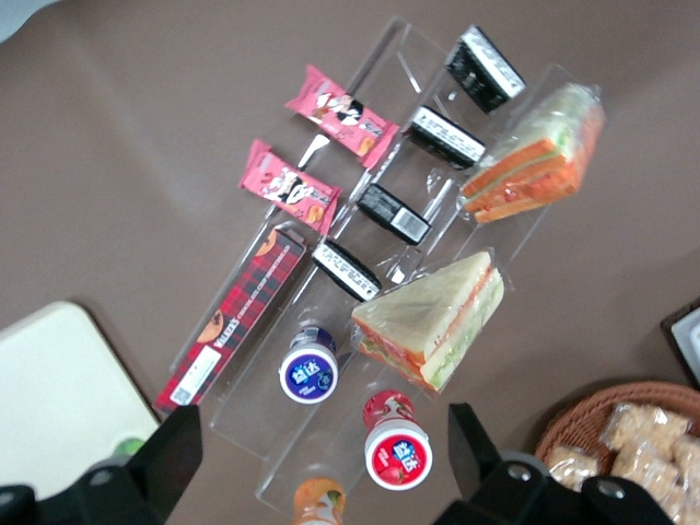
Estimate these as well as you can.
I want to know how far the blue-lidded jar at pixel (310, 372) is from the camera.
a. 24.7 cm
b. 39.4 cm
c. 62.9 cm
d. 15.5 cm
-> b
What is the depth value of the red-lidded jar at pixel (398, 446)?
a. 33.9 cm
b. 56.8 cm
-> a
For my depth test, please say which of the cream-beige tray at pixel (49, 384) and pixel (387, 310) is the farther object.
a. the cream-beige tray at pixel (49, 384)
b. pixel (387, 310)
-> a
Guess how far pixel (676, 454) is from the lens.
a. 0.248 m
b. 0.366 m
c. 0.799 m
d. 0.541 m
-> d
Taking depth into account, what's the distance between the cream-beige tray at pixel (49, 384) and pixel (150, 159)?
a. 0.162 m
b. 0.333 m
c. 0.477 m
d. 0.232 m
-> b
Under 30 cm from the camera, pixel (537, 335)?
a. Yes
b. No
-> b
